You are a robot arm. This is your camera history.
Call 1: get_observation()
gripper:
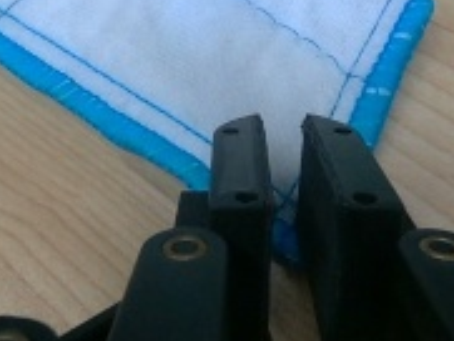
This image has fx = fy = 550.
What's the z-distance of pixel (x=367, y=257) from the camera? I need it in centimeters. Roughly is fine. 7 cm
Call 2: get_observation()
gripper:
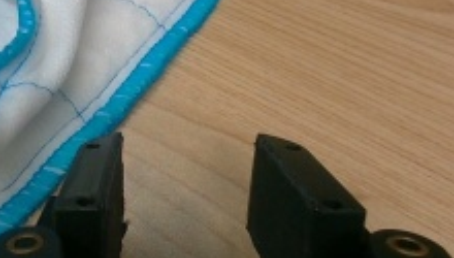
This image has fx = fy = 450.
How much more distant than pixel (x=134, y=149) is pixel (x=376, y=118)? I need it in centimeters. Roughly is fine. 2 cm
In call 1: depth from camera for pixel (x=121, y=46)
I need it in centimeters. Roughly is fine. 12 cm
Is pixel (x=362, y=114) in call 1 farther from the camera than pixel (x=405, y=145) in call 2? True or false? false
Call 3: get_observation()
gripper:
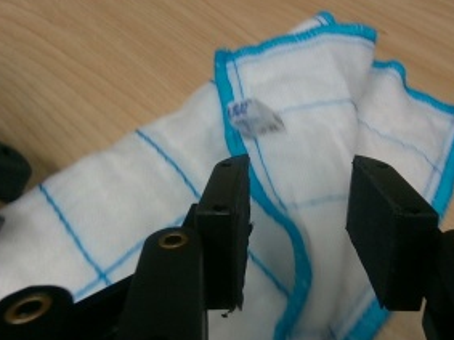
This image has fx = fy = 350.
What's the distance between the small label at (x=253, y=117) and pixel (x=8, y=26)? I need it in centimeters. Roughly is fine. 19 cm
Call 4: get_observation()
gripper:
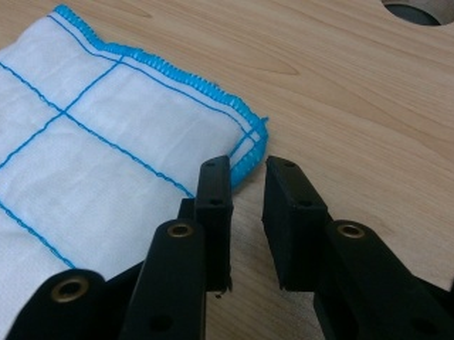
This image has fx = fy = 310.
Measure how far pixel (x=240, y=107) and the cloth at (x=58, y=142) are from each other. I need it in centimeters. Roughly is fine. 9 cm
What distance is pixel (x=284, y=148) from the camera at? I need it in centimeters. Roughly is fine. 14 cm
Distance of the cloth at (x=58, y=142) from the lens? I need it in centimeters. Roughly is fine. 14 cm
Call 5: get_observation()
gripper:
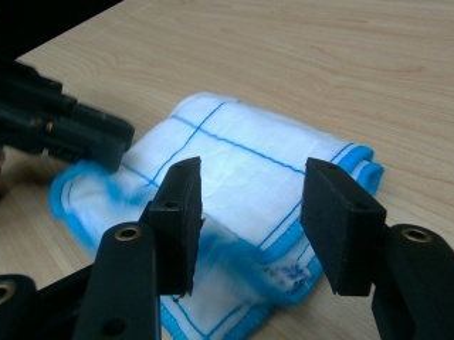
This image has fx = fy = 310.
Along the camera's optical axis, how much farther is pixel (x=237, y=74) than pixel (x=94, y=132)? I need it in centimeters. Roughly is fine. 11 cm
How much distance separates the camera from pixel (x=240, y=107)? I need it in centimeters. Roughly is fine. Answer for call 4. 15 cm
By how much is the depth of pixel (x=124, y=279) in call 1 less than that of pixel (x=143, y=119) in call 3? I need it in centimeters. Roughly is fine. 8 cm
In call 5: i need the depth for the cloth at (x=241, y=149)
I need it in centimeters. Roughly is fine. 18 cm
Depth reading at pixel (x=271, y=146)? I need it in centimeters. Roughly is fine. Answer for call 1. 10 cm
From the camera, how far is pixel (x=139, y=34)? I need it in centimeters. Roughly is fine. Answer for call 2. 15 cm
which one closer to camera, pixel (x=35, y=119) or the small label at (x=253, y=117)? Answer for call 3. the small label at (x=253, y=117)
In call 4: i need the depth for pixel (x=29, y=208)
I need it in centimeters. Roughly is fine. 12 cm
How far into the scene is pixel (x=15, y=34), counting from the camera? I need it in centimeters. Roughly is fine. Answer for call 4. 18 cm
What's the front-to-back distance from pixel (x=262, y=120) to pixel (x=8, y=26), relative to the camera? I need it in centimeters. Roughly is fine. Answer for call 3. 9 cm
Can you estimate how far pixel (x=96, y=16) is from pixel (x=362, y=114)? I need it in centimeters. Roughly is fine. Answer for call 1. 7 cm
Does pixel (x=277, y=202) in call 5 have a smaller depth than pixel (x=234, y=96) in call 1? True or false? false
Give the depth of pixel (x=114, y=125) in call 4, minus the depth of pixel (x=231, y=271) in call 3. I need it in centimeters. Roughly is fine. 7 cm
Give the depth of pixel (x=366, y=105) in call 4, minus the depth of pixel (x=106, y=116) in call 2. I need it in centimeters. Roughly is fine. 3 cm
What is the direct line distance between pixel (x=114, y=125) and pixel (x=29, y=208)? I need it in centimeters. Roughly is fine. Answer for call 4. 5 cm
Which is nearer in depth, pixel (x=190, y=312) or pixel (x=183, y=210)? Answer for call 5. pixel (x=183, y=210)
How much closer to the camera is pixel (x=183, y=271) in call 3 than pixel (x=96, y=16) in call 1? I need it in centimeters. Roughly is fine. 6 cm
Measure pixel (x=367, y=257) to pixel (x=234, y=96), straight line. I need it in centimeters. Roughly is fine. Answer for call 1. 5 cm
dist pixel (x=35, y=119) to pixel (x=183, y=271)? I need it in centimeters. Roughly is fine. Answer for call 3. 16 cm
